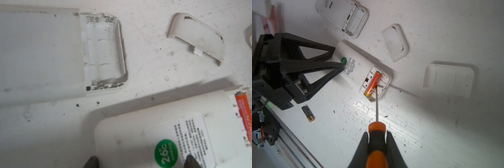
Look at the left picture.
What's the camera's distance to the remote control located at column 125, row 128?
1: 9.7 cm 2: 4.9 cm
1
What horizontal-and-vertical displacement aligns the gripper with the remote control located at column 125, row 128? Report lengths in cm.
left: 0.8 cm and up: 1.4 cm
